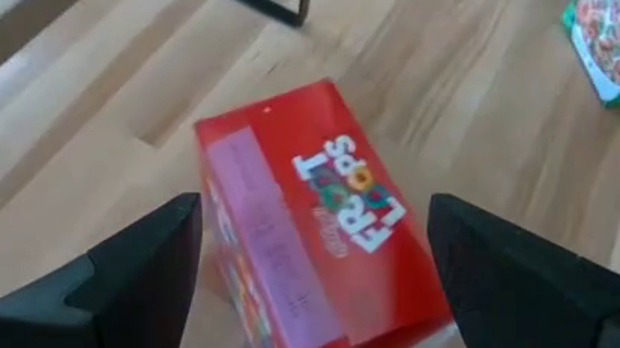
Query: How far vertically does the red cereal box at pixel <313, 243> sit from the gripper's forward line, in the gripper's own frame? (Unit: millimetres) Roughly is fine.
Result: down 5 millimeters
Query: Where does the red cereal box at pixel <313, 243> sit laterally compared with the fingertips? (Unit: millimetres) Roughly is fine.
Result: left 2 millimeters
